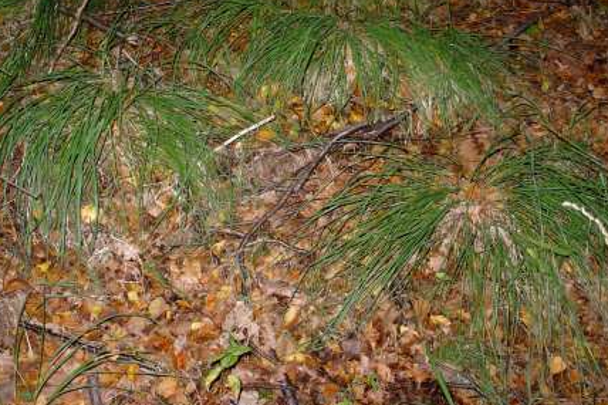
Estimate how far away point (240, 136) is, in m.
2.680
